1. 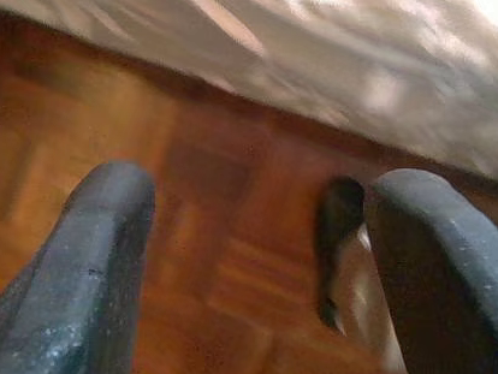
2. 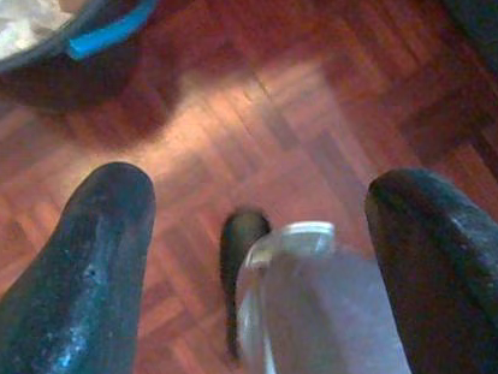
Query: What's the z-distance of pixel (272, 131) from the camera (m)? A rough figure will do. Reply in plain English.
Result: The estimated depth of pixel (272, 131) from the camera is 0.65 m.
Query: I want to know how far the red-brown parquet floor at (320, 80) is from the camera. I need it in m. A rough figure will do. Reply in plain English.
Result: Judging by eye, the red-brown parquet floor at (320, 80) is 0.66 m from the camera.
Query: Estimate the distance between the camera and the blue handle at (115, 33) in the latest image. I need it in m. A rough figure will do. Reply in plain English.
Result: Seen from the camera, the blue handle at (115, 33) in the latest image lies at a depth of 0.39 m.
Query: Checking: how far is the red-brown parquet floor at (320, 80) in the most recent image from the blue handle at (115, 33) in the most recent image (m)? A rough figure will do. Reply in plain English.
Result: The vector from the red-brown parquet floor at (320, 80) in the most recent image to the blue handle at (115, 33) in the most recent image has a length of 0.34 m.
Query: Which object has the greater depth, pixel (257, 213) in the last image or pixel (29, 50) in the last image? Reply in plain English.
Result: Out of pixel (257, 213) in the last image and pixel (29, 50) in the last image, the one further from the camera is pixel (257, 213) in the last image.
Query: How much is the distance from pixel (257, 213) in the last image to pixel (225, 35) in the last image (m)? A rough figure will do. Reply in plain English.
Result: In the real scene, pixel (257, 213) in the last image and pixel (225, 35) in the last image are separated by 0.25 m, point to point.
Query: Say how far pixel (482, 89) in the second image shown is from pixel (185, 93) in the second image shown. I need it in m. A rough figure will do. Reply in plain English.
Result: In the real scene, pixel (482, 89) in the second image shown and pixel (185, 93) in the second image shown are separated by 0.42 m, point to point.
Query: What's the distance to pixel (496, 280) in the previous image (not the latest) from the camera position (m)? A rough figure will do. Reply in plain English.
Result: The distance from the camera to pixel (496, 280) in the previous image (not the latest) is 0.07 m.
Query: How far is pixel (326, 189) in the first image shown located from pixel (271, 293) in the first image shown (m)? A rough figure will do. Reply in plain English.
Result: Straight-line distance, pixel (326, 189) in the first image shown to pixel (271, 293) in the first image shown: 0.17 m.
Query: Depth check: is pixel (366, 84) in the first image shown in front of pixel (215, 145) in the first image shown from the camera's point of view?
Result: Yes.
